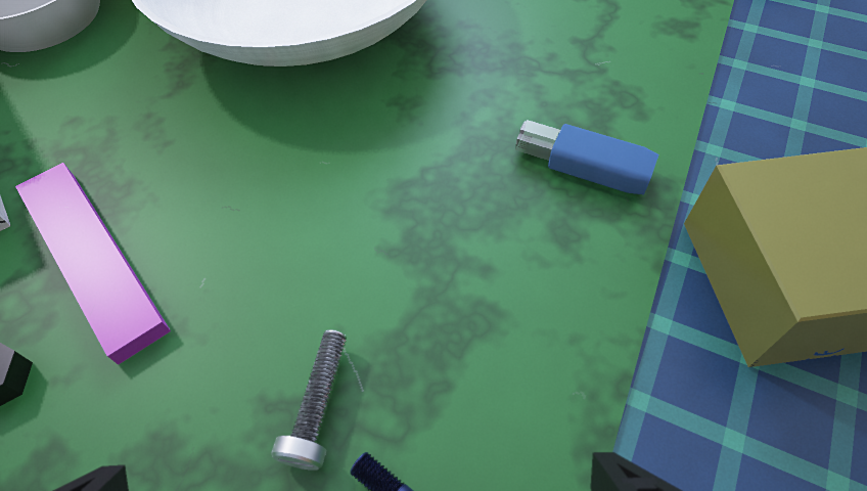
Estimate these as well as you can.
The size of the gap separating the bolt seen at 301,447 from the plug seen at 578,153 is 105 mm.
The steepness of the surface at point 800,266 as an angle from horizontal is 0 deg.
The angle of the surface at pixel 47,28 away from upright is 15 deg.
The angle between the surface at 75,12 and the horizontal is 75 deg.
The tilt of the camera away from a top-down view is 34 deg.
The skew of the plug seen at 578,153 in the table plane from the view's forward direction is 62 deg.
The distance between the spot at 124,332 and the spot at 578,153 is 174 mm.
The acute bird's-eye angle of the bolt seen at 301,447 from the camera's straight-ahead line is 14 deg.
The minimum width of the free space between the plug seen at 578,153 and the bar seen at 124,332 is 147 mm.
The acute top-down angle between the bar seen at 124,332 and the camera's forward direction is 37 deg.
